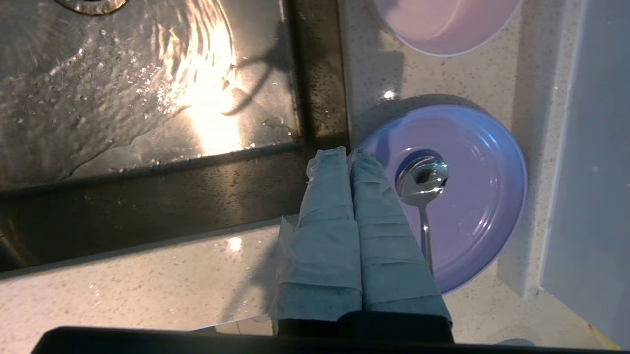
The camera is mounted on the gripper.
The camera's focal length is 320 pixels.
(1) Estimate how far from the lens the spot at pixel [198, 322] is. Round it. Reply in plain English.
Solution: The camera sees the spot at pixel [198, 322] at a depth of 32 cm.
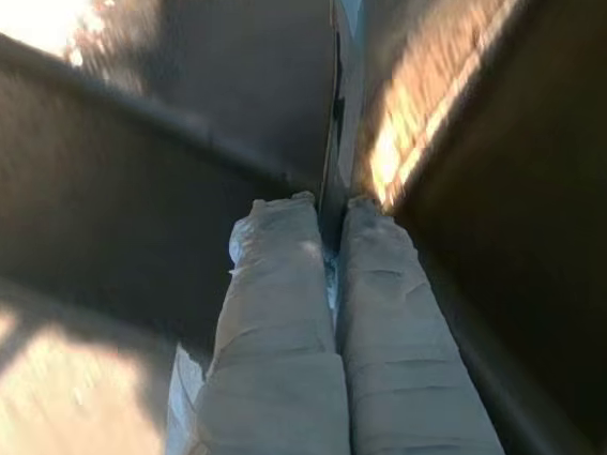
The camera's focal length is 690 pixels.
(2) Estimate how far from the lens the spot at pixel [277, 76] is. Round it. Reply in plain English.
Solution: The camera sees the spot at pixel [277, 76] at a depth of 36 cm.
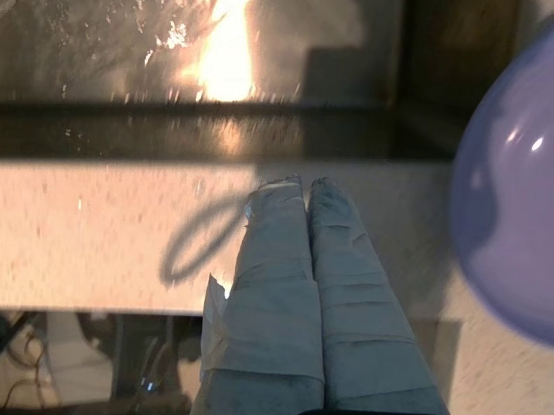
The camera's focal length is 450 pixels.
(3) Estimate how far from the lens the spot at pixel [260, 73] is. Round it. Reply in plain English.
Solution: The camera sees the spot at pixel [260, 73] at a depth of 46 cm.
